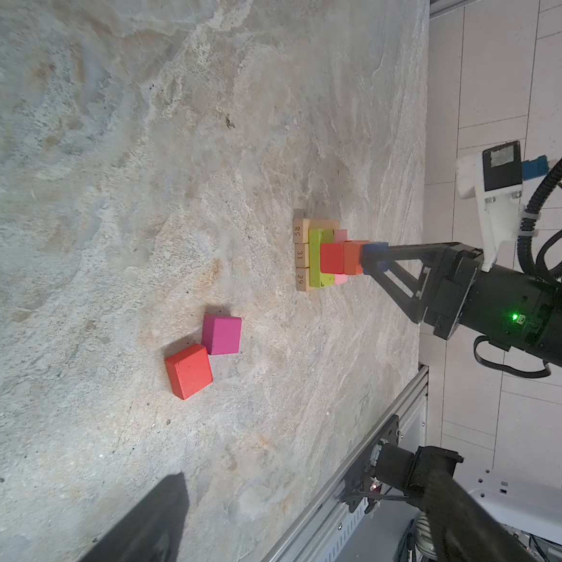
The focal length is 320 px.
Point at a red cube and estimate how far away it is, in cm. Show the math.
Pixel: (187, 365)
Edge pixels: (180, 352), (200, 390)
Size in pixels = sqrt((200 - 180)^2 + (390 - 352)^2) = 43 px
Real size ≈ 3.4 cm
Depth = focal length * real size / size in pixels = 320 * 3.4 / 43 = 25.3 cm
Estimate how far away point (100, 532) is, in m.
0.23
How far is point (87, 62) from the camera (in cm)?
19.1
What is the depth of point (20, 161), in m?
0.17
